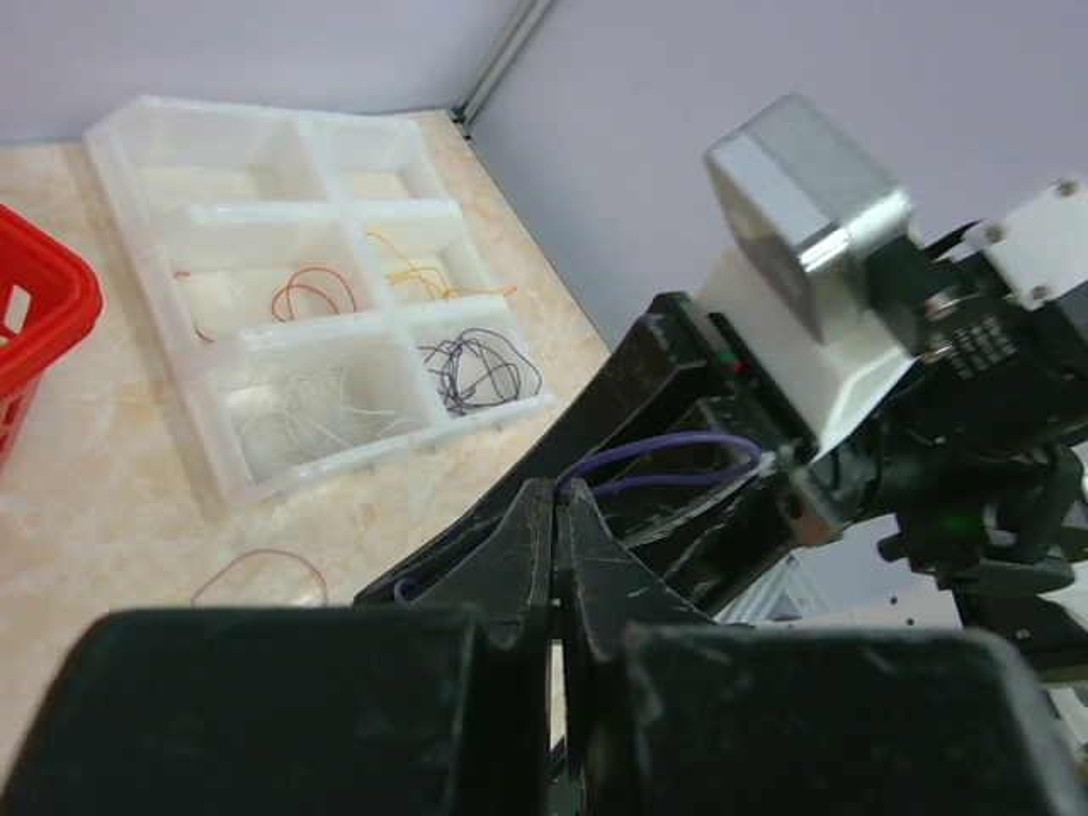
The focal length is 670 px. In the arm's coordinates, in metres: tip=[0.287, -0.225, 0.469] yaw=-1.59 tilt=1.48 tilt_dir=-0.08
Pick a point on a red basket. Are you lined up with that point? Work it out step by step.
Red basket: pixel (51, 298)
Going straight down, the gripper lands at: (199, 731)
Error right in the picture ≈ -0.150 m
Error up in the picture ≈ 0.152 m
Picture right, in the arm's axes = (cos(yaw), sin(yaw)) = (cos(-1.59), sin(-1.59)) = (-0.019, -1.000)
Picture up, in the arm's axes = (-sin(yaw), cos(yaw)) = (1.000, -0.019)
Move = error right × picture right + error up × picture up = -0.150 × (-0.019, -1.000) + 0.152 × (1.000, -0.019) = (0.155, 0.147) m
Target = tip + move = (0.287, -0.225) + (0.155, 0.147) = (0.442, -0.078) m
Distance to move = √(0.155² + 0.147²) = 0.214 m
Lined up (within 0.02 m)? 0.214 ≥ 0.02, so no
